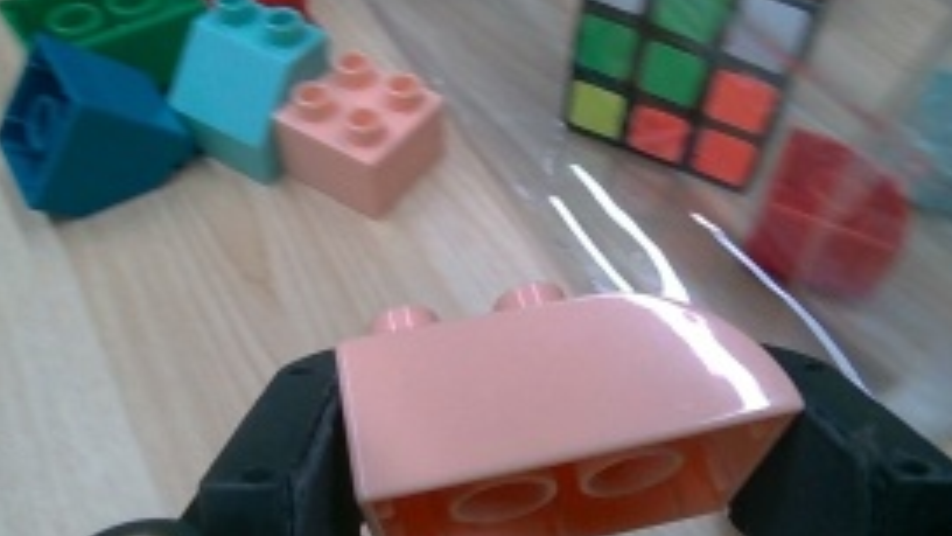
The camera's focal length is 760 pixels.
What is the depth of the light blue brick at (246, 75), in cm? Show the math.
Actual size ≈ 4.1 cm
Opposite edges: (211, 155), (277, 9)
Apparent size = sqrt((277 - 211)^2 + (155 - 9)^2) = 160 px
Distance from the camera = focal length * actual size / apparent size = 760 * 4.1 / 160 = 19.5 cm
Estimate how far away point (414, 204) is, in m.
0.20
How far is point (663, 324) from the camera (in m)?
0.08
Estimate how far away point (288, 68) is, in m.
0.19
